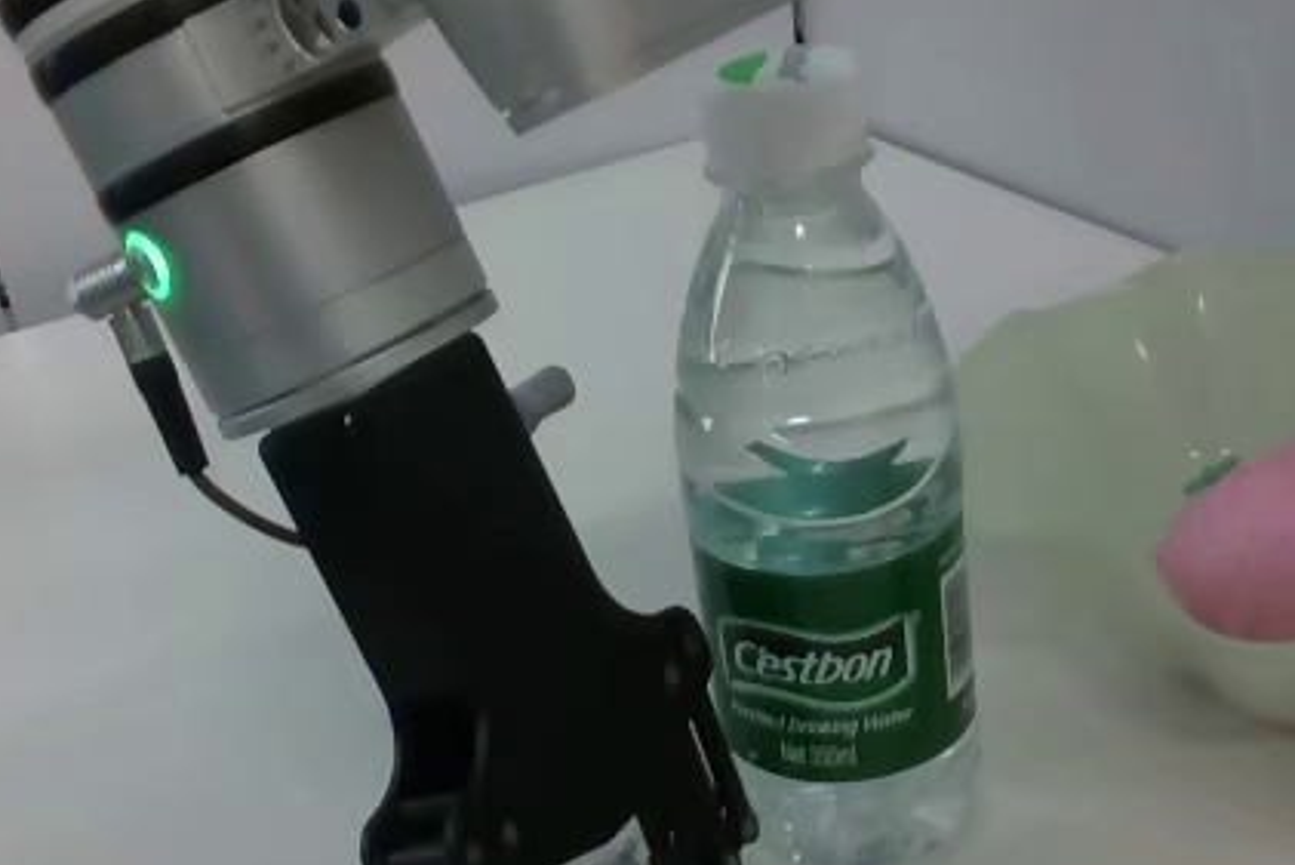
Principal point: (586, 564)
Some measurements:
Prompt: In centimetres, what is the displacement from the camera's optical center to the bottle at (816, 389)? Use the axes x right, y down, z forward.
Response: (4.6, -3.5, 37.0)

